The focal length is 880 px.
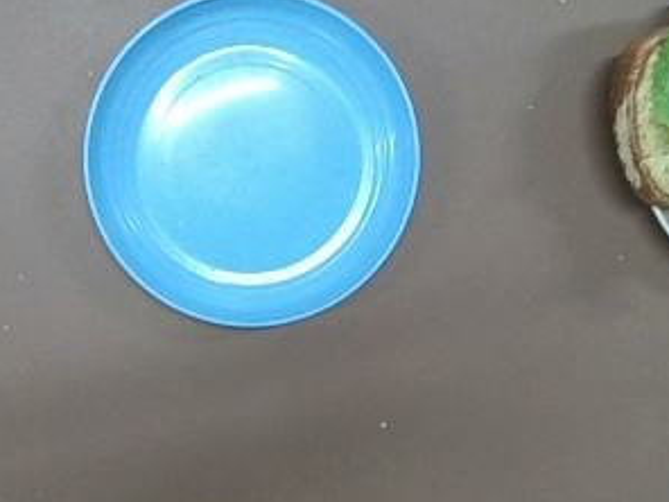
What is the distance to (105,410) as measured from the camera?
1.764ft

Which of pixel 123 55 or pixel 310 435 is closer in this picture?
pixel 123 55

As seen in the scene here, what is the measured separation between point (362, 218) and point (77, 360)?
197 mm

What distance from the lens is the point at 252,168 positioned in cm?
53.1

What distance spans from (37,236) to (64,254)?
0.02 meters

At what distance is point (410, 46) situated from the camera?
1.807ft

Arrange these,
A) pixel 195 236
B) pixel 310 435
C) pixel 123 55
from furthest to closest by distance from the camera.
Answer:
1. pixel 310 435
2. pixel 195 236
3. pixel 123 55

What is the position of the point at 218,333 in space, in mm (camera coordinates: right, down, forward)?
(-74, 52, 546)

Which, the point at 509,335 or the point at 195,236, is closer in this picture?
the point at 195,236

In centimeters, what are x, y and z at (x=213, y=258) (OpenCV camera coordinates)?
(-7.5, 0.5, 53.1)

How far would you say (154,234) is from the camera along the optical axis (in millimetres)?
522

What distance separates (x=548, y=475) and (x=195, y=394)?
23.7 centimetres

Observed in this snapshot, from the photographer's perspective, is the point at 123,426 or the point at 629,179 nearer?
the point at 123,426

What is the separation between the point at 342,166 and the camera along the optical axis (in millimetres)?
539

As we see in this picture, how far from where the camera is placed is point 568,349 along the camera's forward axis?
0.59 m

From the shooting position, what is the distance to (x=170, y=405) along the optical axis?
545mm

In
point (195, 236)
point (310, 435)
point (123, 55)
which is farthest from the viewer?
point (310, 435)

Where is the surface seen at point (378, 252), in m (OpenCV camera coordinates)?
(0.025, 0.001, 0.538)

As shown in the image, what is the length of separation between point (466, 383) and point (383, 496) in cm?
9.1

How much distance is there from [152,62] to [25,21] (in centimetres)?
8.2

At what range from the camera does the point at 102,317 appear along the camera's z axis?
532 mm

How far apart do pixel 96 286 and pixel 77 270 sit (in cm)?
1.5

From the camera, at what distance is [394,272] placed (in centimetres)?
56.2
